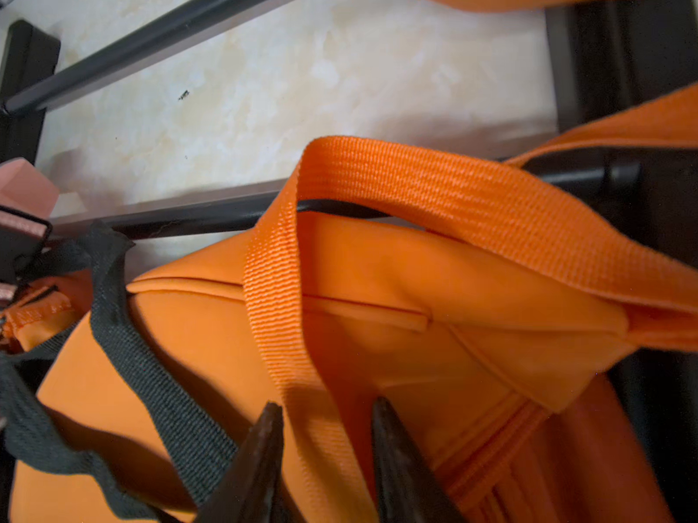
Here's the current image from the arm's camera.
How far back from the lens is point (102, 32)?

The distance from the camera to point (102, 32) is 31.9 centimetres.

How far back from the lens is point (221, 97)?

The distance from the camera to point (221, 97) is 23.2 centimetres.

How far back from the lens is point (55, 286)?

The distance from the camera to point (55, 286) is 17.1 centimetres.

